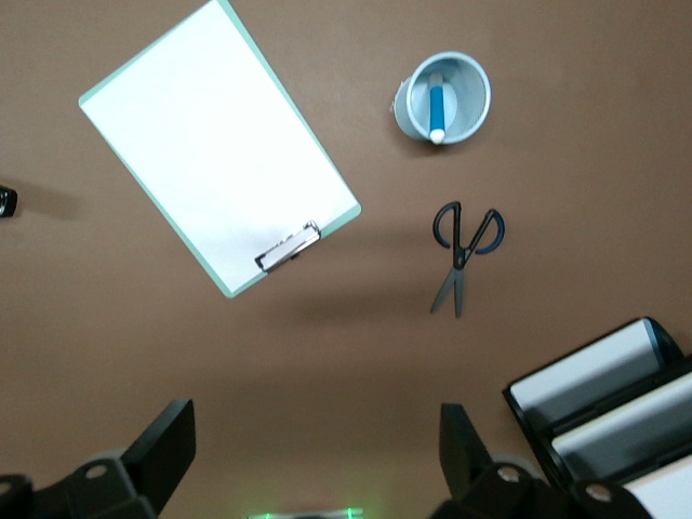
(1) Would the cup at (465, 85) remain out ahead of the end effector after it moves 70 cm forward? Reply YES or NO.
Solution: NO
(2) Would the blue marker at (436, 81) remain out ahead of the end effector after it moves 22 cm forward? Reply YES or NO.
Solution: YES
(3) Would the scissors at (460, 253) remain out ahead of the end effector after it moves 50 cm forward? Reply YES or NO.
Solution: NO
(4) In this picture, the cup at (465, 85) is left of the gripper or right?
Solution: Compared with the jaws, the cup at (465, 85) is off to the right.
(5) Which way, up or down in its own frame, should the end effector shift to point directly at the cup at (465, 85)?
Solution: In the gripper's own frame, pointing straight at the cup at (465, 85) requires the gripper to move up.
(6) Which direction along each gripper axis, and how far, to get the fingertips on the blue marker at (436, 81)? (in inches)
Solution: The TCP reaches the blue marker at (436, 81) after a tool-frame translation of 5 in to the right, 9 in up and 14 in forward.
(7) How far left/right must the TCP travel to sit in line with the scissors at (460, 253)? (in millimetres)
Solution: To be in line with the scissors at (460, 253), the fingertips should slide 167 mm to the right.
